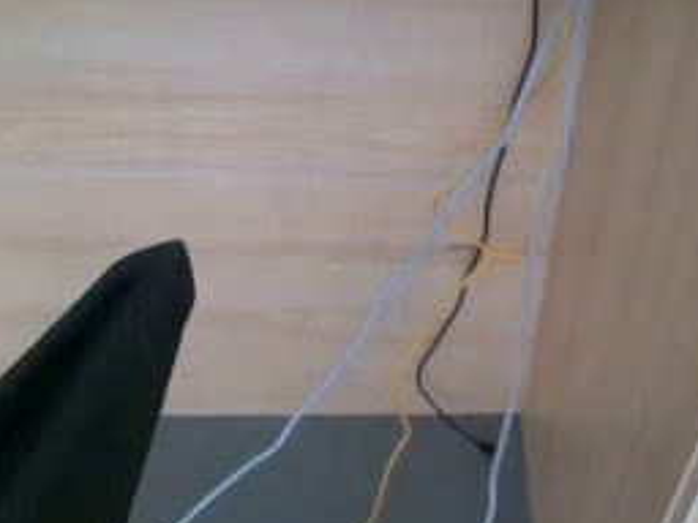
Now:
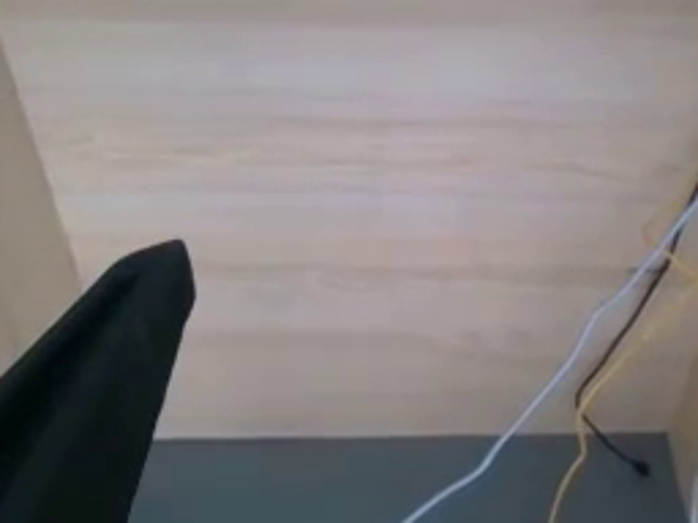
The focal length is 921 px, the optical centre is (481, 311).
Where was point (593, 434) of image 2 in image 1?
[431, 414]
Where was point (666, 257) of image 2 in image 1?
[479, 233]
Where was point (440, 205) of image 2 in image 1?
[243, 180]
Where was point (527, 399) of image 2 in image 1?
[370, 377]
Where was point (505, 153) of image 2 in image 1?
[299, 127]
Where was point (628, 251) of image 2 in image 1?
[443, 228]
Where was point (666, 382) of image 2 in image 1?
[506, 362]
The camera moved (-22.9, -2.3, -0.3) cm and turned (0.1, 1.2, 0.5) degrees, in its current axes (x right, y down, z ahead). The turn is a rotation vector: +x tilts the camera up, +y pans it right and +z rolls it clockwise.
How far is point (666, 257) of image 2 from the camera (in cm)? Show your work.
Match in image 1: (479, 233)
Lens distortion: small
Without the rotation = (479, 233) rotated by (-0.1, -1.2, -0.5) degrees = (459, 235)
Parallax in x = 459 - 666 = -207 px
Pixels from centre = 459 - 481 = -22 px
Depth = (focal length × move right - pixels from centre × move ahead) / parallax = (921 × (-22.9) - (-22) × (-0.3)) / (-207) = (-21090.9 - 6.6) / (-207) = -21097.5 / (-207) = 101.9 cm
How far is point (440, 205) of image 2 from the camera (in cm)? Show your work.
Match in image 1: (243, 180)
Lens distortion: small
Without the rotation = (243, 180) rotated by (-0.1, -1.2, -0.5) degrees = (221, 183)
Parallax in x = 221 - 440 = -219 px
Pixels from centre = 221 - 481 = -260 px
Depth = (focal length × move right - pixels from centre × move ahead) / parallax = (921 × (-22.9) - (-260) × (-0.3)) / (-219) = (-21090.9 - 78) / (-219) = -21168.9 / (-219) = 96.7 cm
